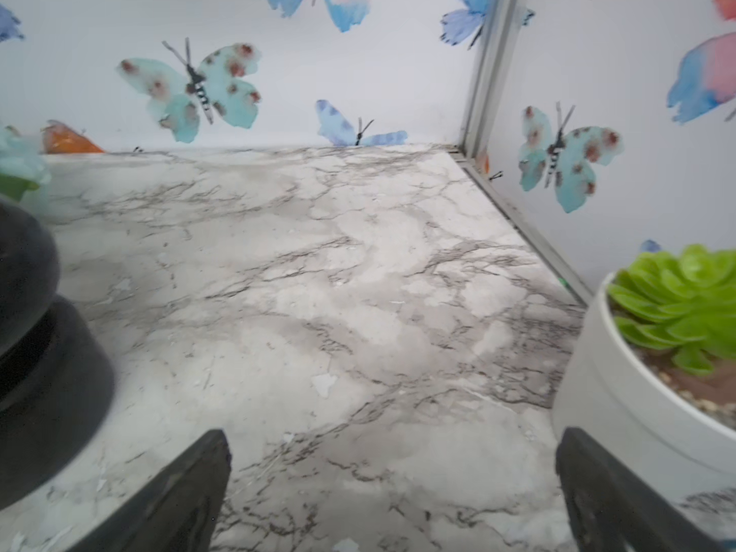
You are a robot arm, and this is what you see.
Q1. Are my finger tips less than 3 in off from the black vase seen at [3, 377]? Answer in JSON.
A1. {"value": false}

